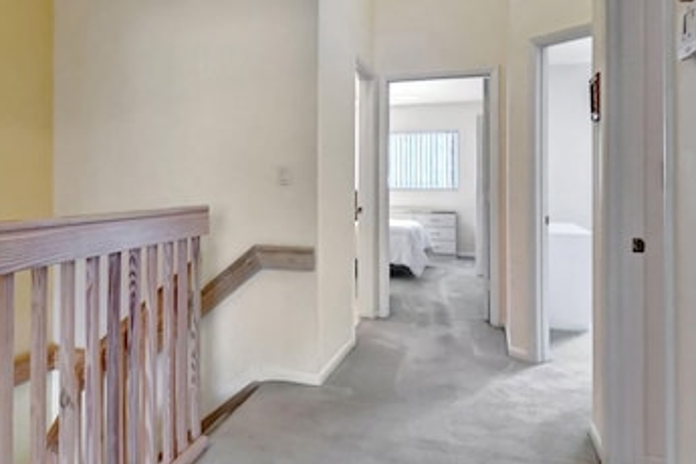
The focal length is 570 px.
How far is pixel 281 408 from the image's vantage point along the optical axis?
274cm

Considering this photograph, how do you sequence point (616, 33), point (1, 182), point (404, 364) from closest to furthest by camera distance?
point (616, 33) < point (1, 182) < point (404, 364)

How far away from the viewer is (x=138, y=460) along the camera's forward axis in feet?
6.05

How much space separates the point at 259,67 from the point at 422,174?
6260mm

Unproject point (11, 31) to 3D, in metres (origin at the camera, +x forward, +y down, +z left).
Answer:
(2.86, -1.11, 1.86)

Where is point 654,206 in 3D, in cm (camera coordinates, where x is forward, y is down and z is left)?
(224, -10, -105)

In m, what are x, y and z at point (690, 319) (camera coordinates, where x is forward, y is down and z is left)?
(1.44, 0.19, -0.74)

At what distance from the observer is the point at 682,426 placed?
1.50 metres

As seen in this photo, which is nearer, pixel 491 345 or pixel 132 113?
pixel 132 113

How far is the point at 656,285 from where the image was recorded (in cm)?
224

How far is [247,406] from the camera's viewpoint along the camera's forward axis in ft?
9.00

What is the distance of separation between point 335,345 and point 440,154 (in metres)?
6.01

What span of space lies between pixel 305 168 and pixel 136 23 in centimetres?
132

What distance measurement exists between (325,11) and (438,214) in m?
5.92

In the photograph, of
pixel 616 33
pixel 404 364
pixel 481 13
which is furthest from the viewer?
pixel 481 13

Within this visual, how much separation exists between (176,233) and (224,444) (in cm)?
93

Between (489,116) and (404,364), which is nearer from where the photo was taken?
(404,364)

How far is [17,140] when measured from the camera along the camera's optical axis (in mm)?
2947

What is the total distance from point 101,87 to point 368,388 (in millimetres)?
2266

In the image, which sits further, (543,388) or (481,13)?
(481,13)

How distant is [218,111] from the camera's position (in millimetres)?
3048

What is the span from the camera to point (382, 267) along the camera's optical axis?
4.65 m

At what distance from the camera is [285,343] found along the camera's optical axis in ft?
10.2
